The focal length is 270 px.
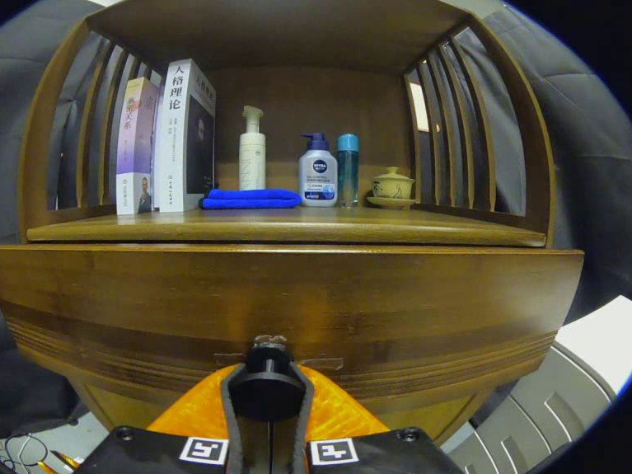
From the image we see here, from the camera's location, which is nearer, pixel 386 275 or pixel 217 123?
pixel 386 275

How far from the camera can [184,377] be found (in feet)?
0.467

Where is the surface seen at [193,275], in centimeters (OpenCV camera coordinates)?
(-6.5, 2.3, 13.1)

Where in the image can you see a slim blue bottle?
(348,170)

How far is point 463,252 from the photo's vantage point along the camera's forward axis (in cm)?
14.7

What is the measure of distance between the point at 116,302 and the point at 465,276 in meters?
0.220

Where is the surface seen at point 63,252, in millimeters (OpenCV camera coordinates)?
(-163, 7, 119)

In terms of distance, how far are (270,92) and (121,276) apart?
52.0cm

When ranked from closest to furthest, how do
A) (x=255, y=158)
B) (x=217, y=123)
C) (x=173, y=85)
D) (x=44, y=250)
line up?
(x=44, y=250)
(x=173, y=85)
(x=255, y=158)
(x=217, y=123)

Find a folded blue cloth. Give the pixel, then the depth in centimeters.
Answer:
(251, 195), 36.1 centimeters

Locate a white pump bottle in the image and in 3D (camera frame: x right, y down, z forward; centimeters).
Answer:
[252, 152], at (-9.6, -15.7, 40.4)

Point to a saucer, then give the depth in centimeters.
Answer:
(391,203), 45.3 centimeters

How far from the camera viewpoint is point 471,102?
309 mm

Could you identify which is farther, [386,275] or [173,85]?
[173,85]

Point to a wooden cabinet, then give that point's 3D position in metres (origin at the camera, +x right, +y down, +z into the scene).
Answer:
(284, 300), at (-0.016, 0.039, 0.140)

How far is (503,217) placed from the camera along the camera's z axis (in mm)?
273

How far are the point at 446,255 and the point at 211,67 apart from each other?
0.612 metres

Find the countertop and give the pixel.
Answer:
(284, 225)

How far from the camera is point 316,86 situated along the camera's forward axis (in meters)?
0.495

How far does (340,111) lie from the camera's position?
1.671 ft

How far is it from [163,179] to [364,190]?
376 millimetres

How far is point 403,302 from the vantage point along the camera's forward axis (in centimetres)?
14.9

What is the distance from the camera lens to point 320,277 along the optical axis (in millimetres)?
140
